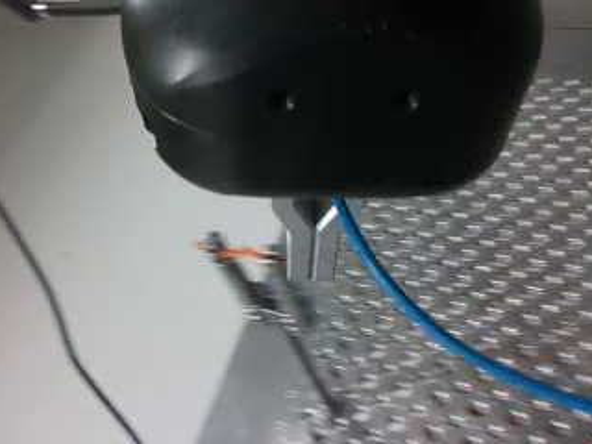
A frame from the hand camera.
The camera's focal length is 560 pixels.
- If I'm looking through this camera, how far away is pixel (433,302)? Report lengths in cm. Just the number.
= 36.0
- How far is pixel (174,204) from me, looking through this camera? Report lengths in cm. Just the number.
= 48.0
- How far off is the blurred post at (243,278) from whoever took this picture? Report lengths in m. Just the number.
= 0.230
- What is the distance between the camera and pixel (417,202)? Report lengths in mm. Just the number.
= 412
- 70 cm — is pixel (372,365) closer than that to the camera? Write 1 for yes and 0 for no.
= 1
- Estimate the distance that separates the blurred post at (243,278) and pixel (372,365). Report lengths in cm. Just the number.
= 14.7
